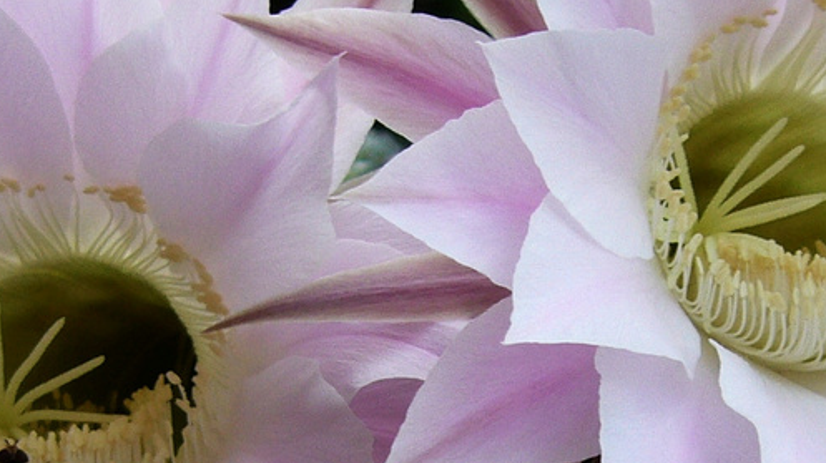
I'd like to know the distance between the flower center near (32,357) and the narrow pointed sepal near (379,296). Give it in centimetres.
It comes to 5.1cm.
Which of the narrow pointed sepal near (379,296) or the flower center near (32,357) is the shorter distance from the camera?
The narrow pointed sepal is closer.
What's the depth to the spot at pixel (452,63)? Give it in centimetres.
Roughly 20.4cm.
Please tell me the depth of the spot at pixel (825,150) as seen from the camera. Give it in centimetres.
Roughly 24.9cm.
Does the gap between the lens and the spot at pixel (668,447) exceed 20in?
No.
